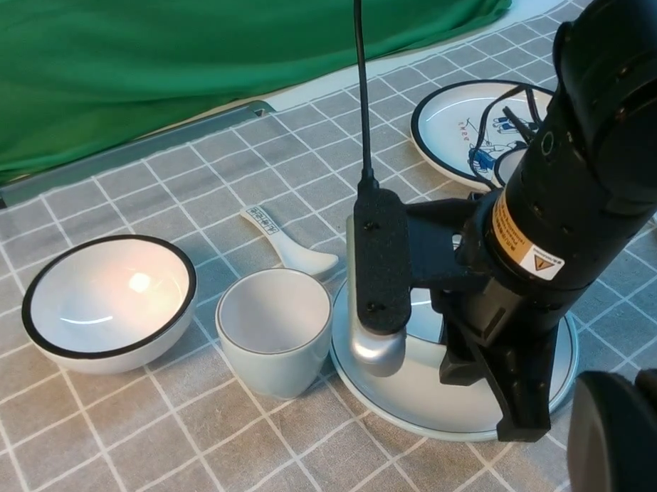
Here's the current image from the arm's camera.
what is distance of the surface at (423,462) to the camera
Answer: The surface at (423,462) sits 41.1cm from the camera.
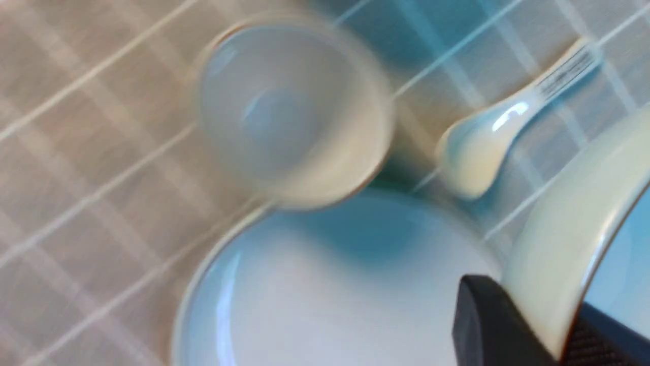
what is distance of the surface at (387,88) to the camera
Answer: The surface at (387,88) sits 23.8cm from the camera.
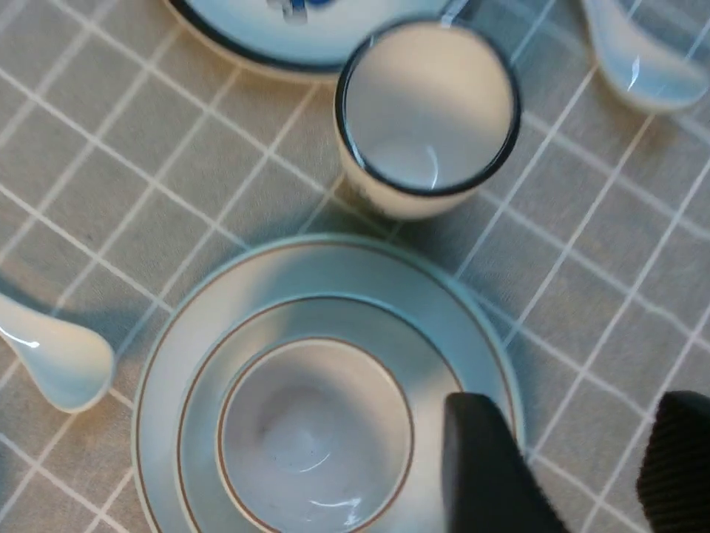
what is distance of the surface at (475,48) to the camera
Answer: The surface at (475,48) sits 27.8cm from the camera.
